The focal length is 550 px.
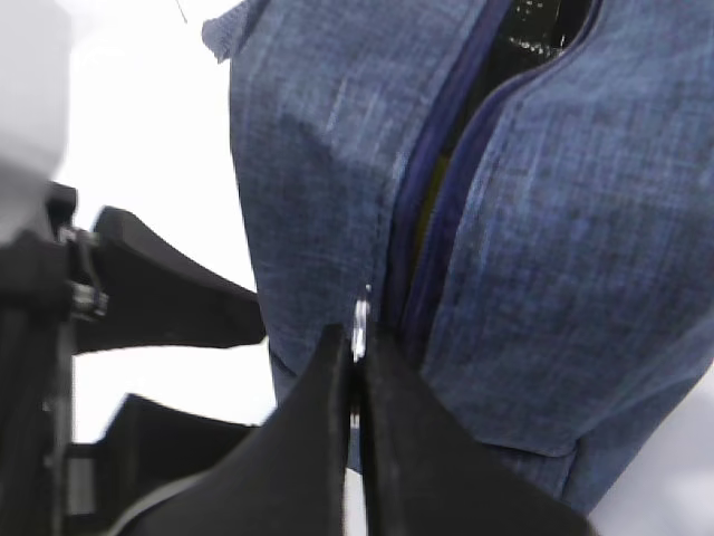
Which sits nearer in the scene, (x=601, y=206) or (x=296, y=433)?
(x=296, y=433)

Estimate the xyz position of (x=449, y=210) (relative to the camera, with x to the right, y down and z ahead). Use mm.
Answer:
(18, -7, 110)

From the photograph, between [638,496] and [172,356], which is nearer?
[638,496]

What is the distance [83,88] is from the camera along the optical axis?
2.007 feet

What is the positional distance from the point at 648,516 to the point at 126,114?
20.78 inches

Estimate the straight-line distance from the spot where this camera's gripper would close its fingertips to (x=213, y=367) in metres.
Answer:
0.205

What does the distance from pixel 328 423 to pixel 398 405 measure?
12mm

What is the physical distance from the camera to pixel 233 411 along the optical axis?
0.283 metres

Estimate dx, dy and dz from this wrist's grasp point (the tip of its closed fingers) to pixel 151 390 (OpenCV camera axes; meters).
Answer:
(-0.114, 0.054, 0.184)

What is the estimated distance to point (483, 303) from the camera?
112 mm

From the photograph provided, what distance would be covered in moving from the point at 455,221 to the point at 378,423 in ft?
0.149

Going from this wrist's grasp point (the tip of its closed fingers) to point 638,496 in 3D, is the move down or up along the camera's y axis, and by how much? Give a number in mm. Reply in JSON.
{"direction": "down", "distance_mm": 70}

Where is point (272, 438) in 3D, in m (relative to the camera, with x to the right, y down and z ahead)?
(-0.012, 0.027, 0.077)

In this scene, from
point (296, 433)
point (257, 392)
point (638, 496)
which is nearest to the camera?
point (296, 433)

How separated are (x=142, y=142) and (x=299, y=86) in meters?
0.430

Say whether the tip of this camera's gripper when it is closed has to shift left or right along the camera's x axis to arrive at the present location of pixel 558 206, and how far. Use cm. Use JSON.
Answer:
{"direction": "right", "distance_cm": 3.9}

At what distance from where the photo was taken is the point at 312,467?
0.070m

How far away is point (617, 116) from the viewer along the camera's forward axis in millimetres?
106

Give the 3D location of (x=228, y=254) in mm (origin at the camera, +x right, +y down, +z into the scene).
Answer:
(-87, 4, 364)

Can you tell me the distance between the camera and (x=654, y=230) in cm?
10.0

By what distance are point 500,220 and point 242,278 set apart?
0.260m

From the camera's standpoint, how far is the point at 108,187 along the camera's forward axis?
458mm

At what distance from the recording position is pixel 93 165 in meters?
0.488

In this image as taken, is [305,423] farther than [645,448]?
No

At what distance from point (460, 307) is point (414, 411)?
3.5 centimetres

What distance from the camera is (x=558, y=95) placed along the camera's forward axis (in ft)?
0.370

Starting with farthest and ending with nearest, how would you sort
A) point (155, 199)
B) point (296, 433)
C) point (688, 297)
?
point (155, 199) > point (688, 297) > point (296, 433)
